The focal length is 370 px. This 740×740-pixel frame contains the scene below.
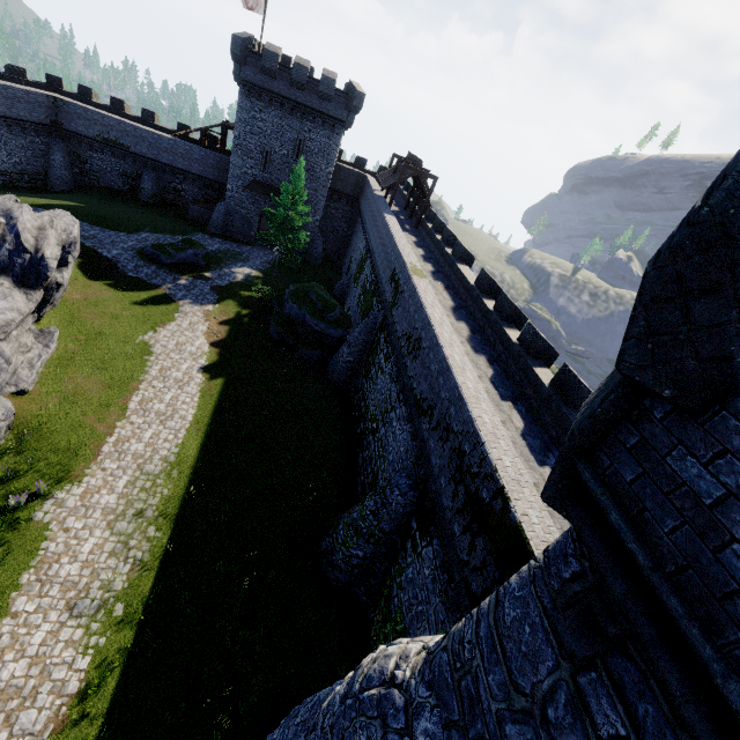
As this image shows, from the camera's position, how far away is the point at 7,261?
17125 mm

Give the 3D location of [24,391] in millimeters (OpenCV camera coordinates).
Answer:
(-15173, 940, 16266)

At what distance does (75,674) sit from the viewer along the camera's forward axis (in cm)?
1080

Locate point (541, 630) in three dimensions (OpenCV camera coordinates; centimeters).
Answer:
(166, 251, 357)

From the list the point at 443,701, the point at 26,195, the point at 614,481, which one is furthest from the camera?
the point at 26,195

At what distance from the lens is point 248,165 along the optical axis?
37219 mm

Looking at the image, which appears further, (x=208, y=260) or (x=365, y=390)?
(x=208, y=260)

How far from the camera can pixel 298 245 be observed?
34.2 metres

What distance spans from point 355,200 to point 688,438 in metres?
44.8

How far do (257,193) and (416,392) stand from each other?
33.5 m

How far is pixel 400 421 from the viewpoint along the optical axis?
53.9 ft

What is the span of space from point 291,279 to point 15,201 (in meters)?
21.2

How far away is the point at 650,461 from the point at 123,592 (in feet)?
53.1

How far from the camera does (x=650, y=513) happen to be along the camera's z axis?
242cm

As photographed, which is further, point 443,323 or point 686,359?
point 443,323

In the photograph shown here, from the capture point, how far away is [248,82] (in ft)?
108

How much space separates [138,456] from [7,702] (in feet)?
28.0

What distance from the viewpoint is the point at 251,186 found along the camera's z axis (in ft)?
124

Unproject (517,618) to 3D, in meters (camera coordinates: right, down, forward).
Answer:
(1.55, 2.60, 3.88)

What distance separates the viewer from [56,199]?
34250 millimetres

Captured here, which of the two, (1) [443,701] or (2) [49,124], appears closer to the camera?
(1) [443,701]

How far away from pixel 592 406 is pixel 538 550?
18.6 ft

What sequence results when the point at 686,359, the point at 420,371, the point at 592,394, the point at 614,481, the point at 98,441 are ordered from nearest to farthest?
the point at 686,359 < the point at 614,481 < the point at 592,394 < the point at 420,371 < the point at 98,441
